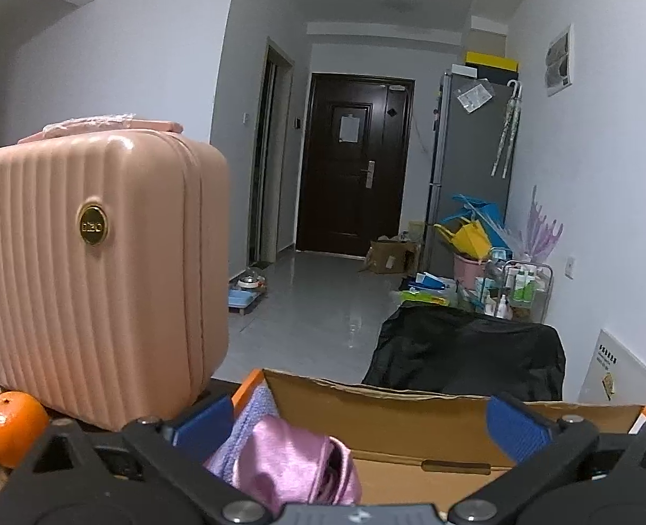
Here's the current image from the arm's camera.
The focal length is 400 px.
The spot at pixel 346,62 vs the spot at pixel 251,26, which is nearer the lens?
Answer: The spot at pixel 251,26
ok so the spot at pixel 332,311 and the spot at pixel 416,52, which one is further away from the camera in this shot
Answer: The spot at pixel 416,52
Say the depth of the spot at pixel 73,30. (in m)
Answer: 2.40 m
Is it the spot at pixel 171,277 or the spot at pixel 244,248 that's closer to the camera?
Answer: The spot at pixel 171,277
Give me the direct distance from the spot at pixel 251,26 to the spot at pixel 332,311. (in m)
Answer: 2.25 m
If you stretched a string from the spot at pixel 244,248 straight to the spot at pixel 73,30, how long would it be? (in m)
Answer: 2.52 m
